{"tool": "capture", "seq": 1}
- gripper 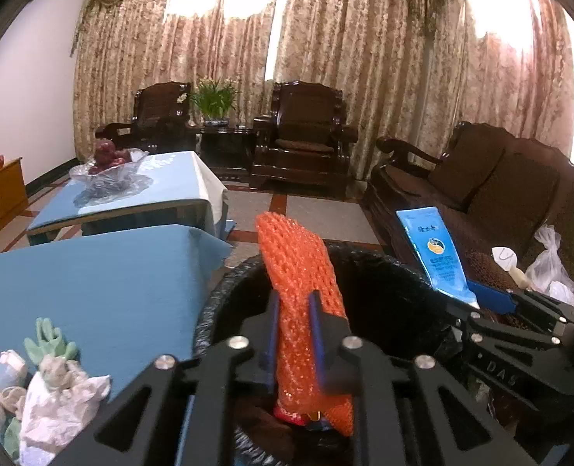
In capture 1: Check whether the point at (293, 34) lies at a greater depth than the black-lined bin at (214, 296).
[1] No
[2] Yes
[2] Yes

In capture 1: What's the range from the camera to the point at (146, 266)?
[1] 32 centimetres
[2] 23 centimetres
[1] 32 centimetres

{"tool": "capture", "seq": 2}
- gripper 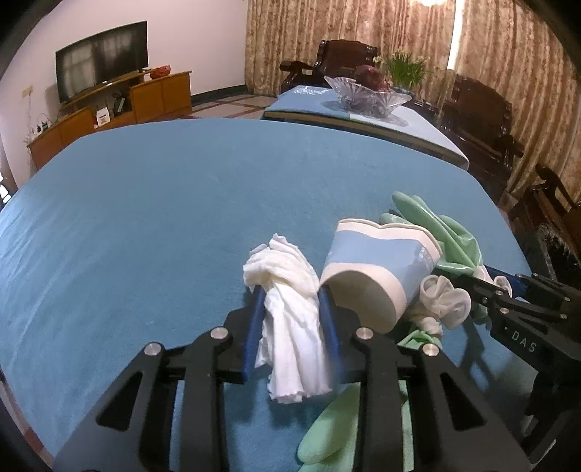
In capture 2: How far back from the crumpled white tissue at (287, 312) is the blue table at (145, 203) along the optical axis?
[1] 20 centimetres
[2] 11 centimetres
[2] 11 centimetres

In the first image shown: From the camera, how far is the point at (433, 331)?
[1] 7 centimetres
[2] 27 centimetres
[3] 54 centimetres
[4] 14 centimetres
[2] 27 centimetres

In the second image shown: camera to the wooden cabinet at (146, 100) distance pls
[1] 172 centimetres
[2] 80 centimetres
[1] 172 centimetres

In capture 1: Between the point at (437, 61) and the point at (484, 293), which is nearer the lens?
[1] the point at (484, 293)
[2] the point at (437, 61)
[1] the point at (484, 293)

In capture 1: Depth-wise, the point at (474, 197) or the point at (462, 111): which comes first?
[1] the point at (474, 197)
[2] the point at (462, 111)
[1] the point at (474, 197)

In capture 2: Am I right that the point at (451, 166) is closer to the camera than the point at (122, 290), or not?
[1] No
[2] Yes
[1] No

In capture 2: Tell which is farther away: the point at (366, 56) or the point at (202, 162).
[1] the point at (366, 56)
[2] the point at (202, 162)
[1] the point at (366, 56)

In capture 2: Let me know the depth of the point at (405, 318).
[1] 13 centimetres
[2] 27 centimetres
[1] 13 centimetres

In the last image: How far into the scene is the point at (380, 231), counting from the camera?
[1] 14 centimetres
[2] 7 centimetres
[1] 14 centimetres

